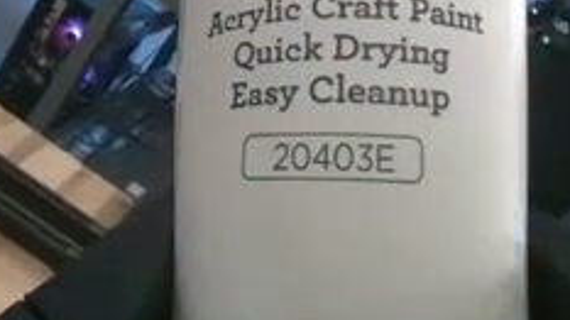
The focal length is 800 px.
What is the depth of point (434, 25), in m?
0.085
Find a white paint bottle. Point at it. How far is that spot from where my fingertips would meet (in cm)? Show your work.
Where the fingertips would meet: at (357, 229), depth ≈ 11.0 cm
White paint bottle: at (353, 318), depth ≈ 7.7 cm
Ahead = object depth - fingertip depth = 7.7 - 11.0 = -3.3 cm
Right of the fingertips ≈ -0.3 cm
Down from the fingertips ≈ 0.3 cm
Distance = √(ahead² + right² + down²) = √((-3.3)² + (-0.3)² + 0.3²) = 3.3 cm
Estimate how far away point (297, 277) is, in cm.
7.9
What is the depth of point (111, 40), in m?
2.062
